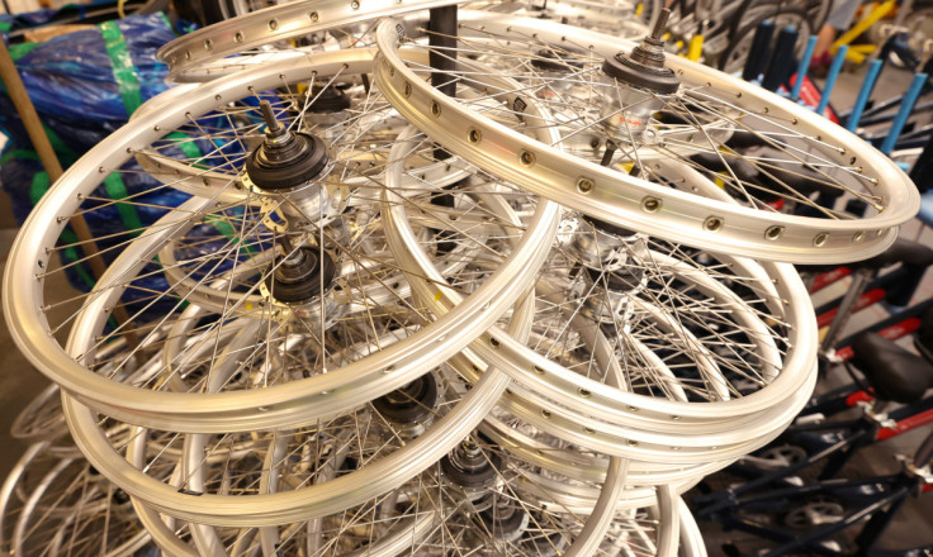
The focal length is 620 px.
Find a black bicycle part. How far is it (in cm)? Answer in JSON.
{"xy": [284, 156], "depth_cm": 60.6}
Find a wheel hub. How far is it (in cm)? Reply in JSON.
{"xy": [638, 85], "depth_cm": 60.2}
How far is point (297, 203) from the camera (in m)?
0.629
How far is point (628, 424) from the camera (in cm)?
55.0
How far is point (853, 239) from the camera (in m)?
0.497
